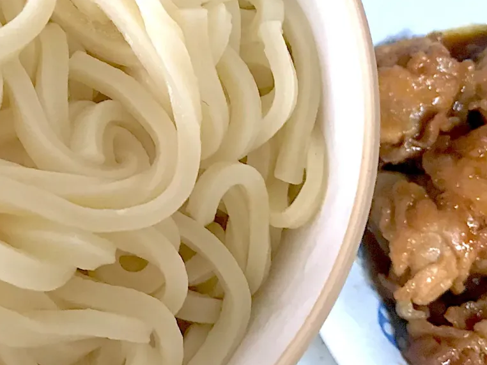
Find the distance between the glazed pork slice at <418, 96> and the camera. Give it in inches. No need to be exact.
Roughly 13 inches from the viewpoint.
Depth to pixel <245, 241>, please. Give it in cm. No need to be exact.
About 26 centimeters from the camera.
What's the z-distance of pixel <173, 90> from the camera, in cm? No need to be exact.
About 25 centimeters.
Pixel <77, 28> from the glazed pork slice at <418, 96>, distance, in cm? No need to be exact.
It comes to 12 centimeters.
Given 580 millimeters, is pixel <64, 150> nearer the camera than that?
yes
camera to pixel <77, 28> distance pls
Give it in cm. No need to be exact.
Around 26 centimeters.
